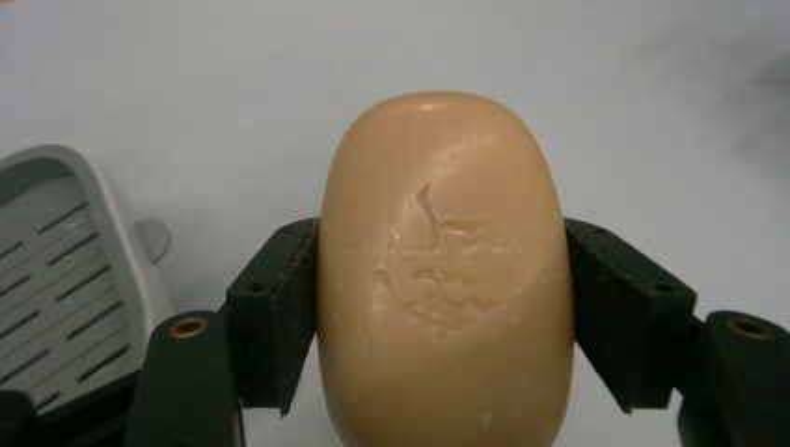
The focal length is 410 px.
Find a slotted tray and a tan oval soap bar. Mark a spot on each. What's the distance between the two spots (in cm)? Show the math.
Slotted tray: pixel (82, 300), depth ~ 14.3 cm
Tan oval soap bar: pixel (446, 311), depth ~ 7.4 cm
Offset in the image plane ~ 12.1 cm
Depth offset = 14.3 - 7.4 = 6.9 cm
Total distance = sqrt(offset in the image plane**2 + depth offset**2) = sqrt(12.1**2 + 6.9**2) = 13.9 cm
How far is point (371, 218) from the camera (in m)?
0.080
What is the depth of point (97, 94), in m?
0.246
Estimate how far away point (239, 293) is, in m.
0.065
